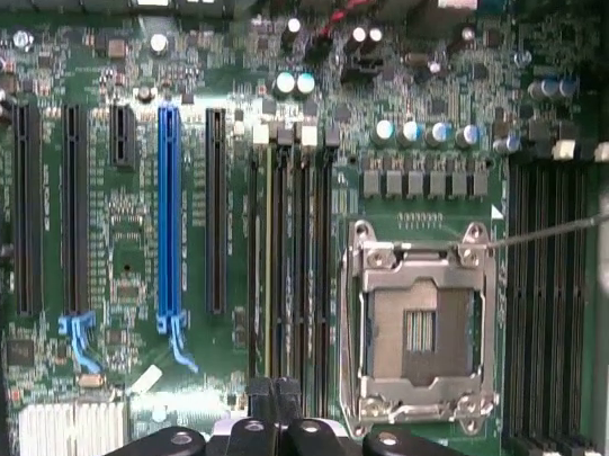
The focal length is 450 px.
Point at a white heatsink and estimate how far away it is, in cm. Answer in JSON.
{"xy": [74, 443], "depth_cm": 19.0}
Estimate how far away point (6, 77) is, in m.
0.19
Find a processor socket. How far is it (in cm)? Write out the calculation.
Position in the image: (418, 329)
Edge pixels: (416, 243), (418, 419)
Size in the image = √((418 - 416)² + (419 - 243)²) = 176 px
Real size ≈ 8.3 cm
Distance = focal length × real size / size in the image = 450 × 8.3 / 176 = 21.2 cm
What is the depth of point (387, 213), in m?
0.21
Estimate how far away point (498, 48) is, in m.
0.21
